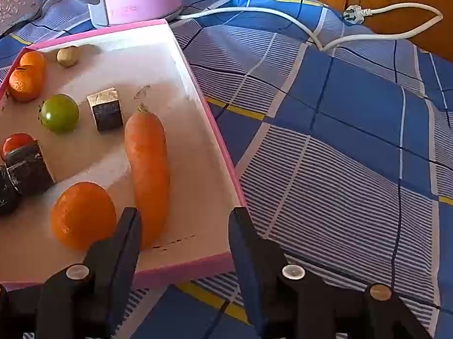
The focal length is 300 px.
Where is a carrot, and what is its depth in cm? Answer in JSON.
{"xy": [148, 166], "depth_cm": 18.8}
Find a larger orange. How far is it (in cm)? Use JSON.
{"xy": [82, 220], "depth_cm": 15.2}
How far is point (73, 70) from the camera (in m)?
0.323
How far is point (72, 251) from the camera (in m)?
0.167
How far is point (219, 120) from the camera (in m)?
0.259
